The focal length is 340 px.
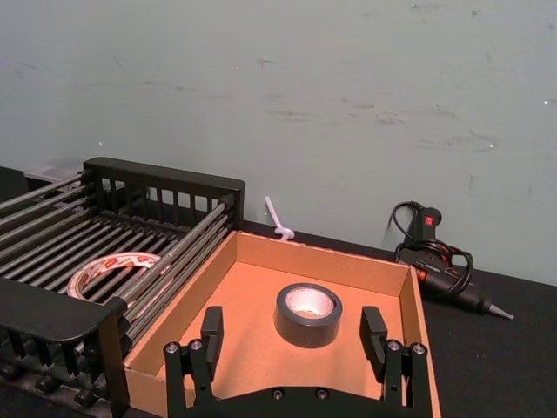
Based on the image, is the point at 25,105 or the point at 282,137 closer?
the point at 282,137

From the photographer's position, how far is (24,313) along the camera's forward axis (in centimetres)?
18.9

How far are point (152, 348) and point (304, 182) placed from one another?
0.290 metres

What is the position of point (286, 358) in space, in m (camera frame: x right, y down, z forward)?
(0.005, 0.119, 0.281)

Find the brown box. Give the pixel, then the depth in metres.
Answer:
(252, 305), 0.338 metres

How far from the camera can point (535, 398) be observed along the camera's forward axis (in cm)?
26.3

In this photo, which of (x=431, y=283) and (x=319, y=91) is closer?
(x=431, y=283)

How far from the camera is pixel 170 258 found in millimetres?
271

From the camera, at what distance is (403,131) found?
1.336ft

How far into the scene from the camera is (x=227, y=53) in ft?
1.423

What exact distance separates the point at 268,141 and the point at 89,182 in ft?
0.771

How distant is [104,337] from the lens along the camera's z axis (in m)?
0.194

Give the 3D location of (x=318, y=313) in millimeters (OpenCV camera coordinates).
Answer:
(35, 93, 318)

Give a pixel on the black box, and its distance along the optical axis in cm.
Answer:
[164,172], 41.3 cm

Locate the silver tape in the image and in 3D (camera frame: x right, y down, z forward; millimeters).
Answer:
(304, 331), at (19, 97, 282)

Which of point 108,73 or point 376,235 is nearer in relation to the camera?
point 376,235

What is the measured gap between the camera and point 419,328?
0.893 ft

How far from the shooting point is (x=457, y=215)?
425mm

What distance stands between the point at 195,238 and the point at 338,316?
0.470 ft

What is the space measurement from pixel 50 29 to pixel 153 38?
0.584 ft

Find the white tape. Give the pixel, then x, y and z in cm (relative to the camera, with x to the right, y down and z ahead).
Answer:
[104,262], at (-17.8, 4.9, 34.5)
